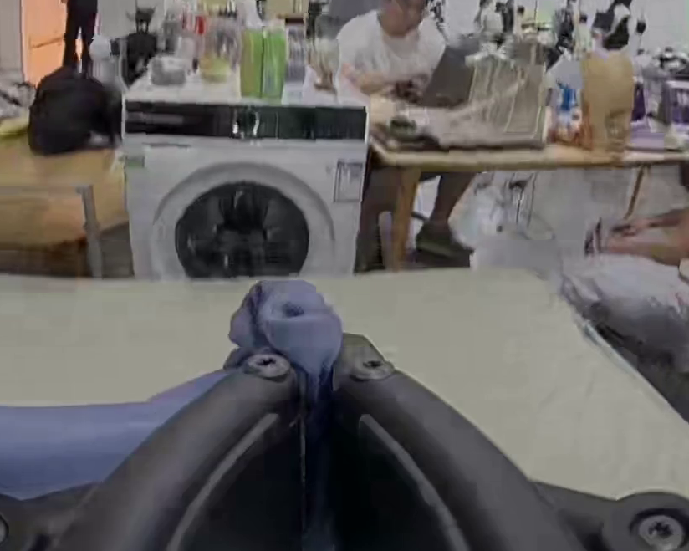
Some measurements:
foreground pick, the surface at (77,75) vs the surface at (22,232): the surface at (77,75)
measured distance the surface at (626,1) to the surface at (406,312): 3.771 metres
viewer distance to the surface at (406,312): 0.874 metres
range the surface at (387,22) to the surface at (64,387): 1.629 metres
